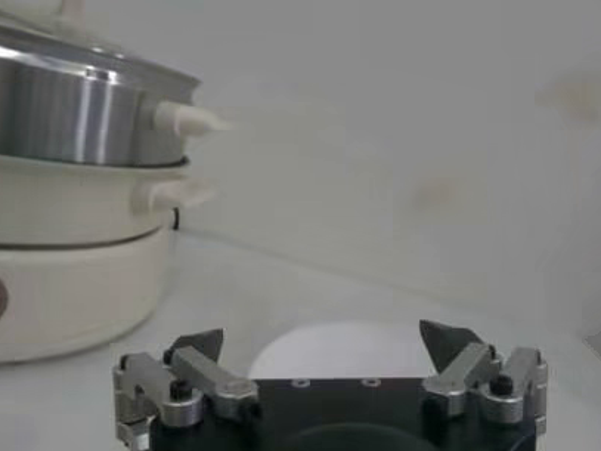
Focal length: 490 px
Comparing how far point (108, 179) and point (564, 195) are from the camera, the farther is point (564, 195).
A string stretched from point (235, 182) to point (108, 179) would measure 39.9 cm.
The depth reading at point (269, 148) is 70.9 cm.
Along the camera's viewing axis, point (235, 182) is 72.6 cm out.
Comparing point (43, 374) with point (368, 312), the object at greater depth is point (368, 312).
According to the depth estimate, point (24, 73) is 28.0 cm from the camera.
